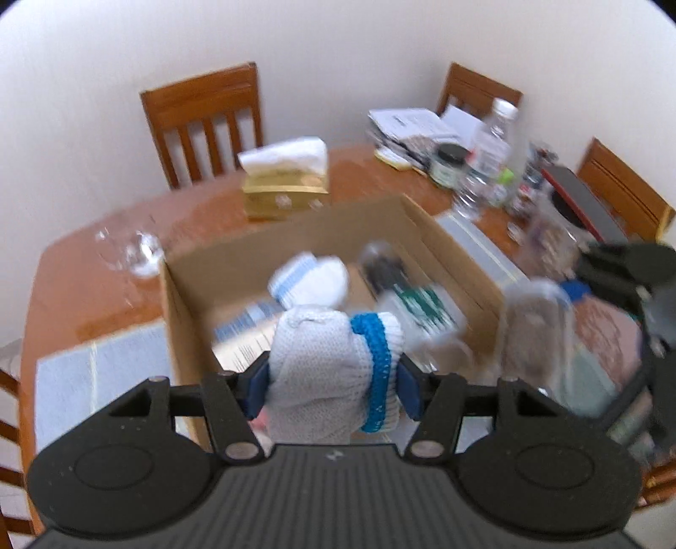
Query: Give the depth of the surface at (579, 325) relative to the camera. In m, please. Leave out the unit.
Result: 0.372
Query: please estimate depth for the surface at (518, 149)
In m, please. Leave out the unit.
Result: 1.024
Query: If I drew a straight line from the surface at (579, 325) to the surface at (518, 149), how long would it be (m)? Leave out the unit.
Result: 0.965
Query: Which of the surface at (517, 270) and the surface at (421, 188) is at the front, depth-wise?
Result: surface at (517, 270)
Query: What's the depth of the surface at (535, 240) in this frame (m)? Leave out the unit.
Result: 0.402
Query: How long would a straight line from the surface at (517, 270) to the surface at (421, 188) be (m)? Leave out the unit.
Result: 0.244
Query: How far away from the viewer does the surface at (466, 346) sit (m)? Leave out the unit.
Result: 0.313
Query: Would you say the surface at (220, 411) sits under 0.038 meters away from the camera? Answer yes or no.
Result: no
